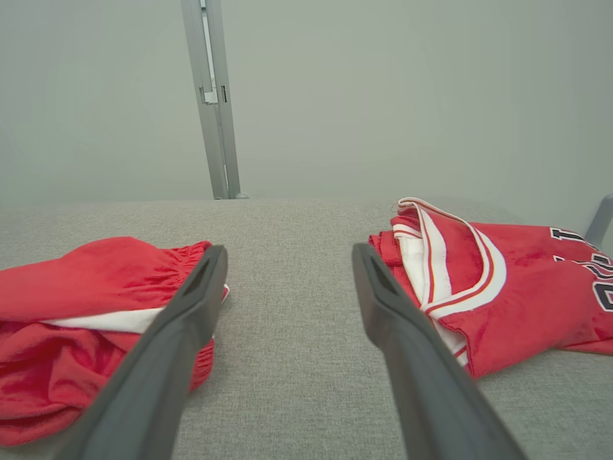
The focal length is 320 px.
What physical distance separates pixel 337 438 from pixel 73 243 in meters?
0.359

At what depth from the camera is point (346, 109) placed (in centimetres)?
61.7

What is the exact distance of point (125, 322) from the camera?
0.607ft

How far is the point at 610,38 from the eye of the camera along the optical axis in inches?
23.89

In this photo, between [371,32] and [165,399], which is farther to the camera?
[371,32]

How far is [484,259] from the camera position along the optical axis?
0.972 ft

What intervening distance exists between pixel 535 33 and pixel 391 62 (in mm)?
272

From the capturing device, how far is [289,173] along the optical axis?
0.671m

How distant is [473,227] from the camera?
0.322m

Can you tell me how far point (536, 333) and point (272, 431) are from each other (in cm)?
19.5

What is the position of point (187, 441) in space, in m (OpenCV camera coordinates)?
(-0.071, 0.127, 0.180)

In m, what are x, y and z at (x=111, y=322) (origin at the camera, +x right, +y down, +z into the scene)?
(-0.122, 0.058, 0.185)

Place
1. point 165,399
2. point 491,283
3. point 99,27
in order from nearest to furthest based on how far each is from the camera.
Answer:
point 165,399, point 491,283, point 99,27

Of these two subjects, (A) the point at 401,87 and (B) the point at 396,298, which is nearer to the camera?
(B) the point at 396,298

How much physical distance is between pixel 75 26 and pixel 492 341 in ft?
2.478

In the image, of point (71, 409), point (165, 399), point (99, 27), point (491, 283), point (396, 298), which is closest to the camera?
point (165, 399)

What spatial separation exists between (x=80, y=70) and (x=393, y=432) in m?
0.734

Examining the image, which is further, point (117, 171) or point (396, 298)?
point (117, 171)

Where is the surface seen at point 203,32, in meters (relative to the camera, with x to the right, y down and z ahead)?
(-0.181, -0.349, 0.530)

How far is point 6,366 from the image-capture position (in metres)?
0.163

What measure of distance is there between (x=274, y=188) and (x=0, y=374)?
0.563 meters

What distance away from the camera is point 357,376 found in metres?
0.222

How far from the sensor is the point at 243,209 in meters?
0.435
